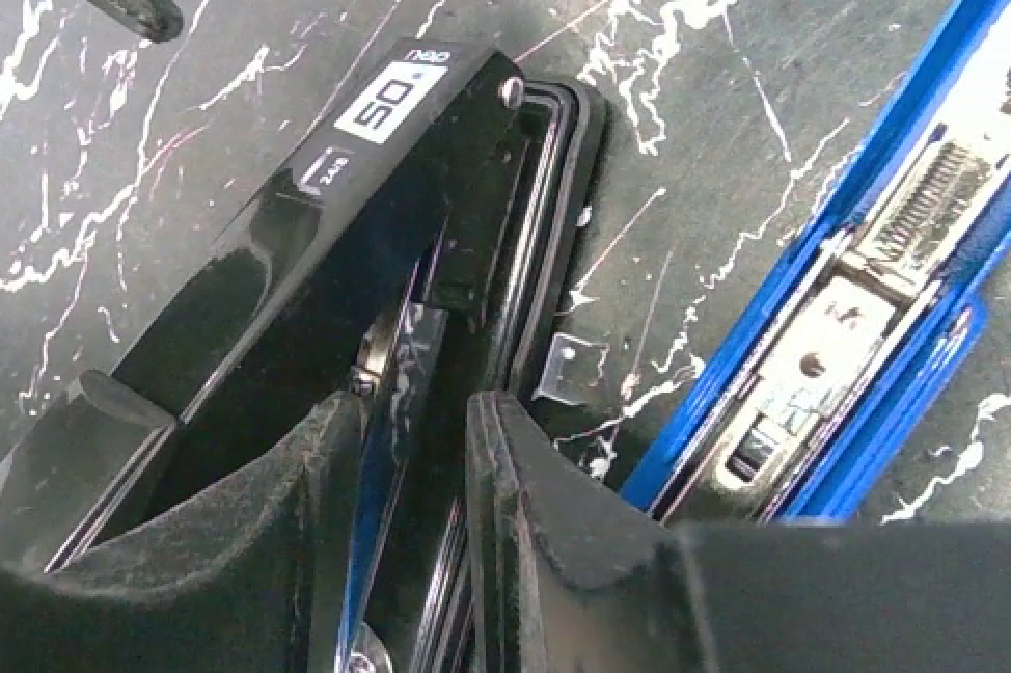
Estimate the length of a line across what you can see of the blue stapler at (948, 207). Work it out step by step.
Real size ≈ 2.4 cm
Opposite edges: (862, 148), (1007, 248)
Apparent size = √((1007 - 862)² + (248 - 148)²) = 176 px
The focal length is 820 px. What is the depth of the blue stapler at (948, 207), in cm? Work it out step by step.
Distance = focal length · real size / apparent size = 820 · 2.4 / 176 = 11.2 cm
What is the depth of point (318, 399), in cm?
13.0
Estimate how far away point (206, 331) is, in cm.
12.0
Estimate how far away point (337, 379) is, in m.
0.132
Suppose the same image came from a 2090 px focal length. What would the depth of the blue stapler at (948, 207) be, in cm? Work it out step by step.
Distance = focal length · real size / apparent size = 2090 · 2.4 / 176 = 28.5 cm
